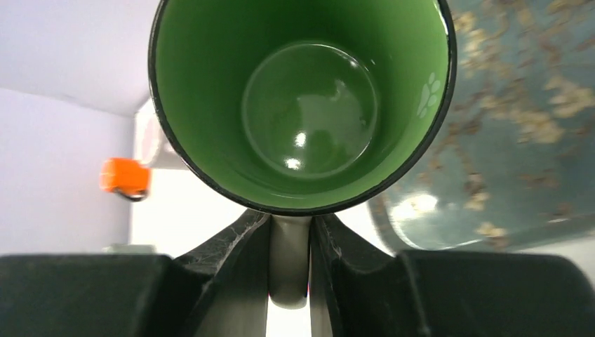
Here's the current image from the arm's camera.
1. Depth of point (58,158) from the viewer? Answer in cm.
roughly 75.9cm
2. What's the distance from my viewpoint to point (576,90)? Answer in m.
roughly 0.193m
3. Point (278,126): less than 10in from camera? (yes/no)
yes
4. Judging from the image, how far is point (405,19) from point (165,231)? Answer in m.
roughly 0.633m
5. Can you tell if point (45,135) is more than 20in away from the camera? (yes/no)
yes
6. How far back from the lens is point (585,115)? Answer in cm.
roughly 18.8cm
